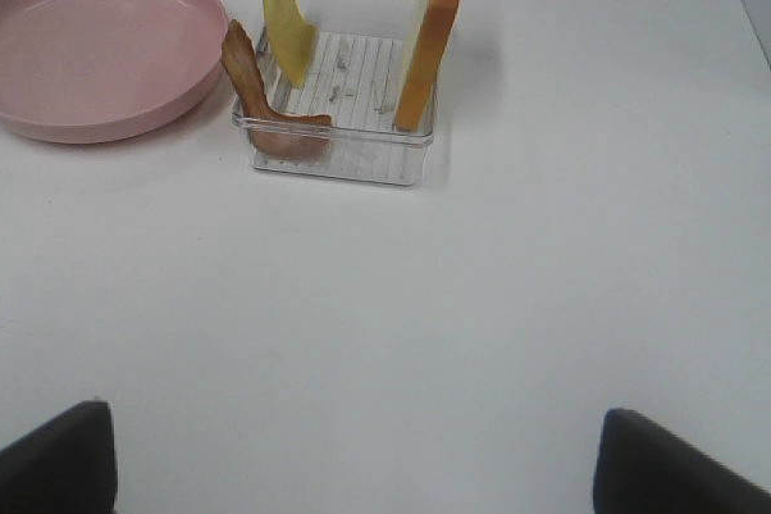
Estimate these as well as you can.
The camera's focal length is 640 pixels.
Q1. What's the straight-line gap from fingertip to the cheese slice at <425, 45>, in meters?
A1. The distance separating the cheese slice at <425, 45> from the fingertips is 0.353m.

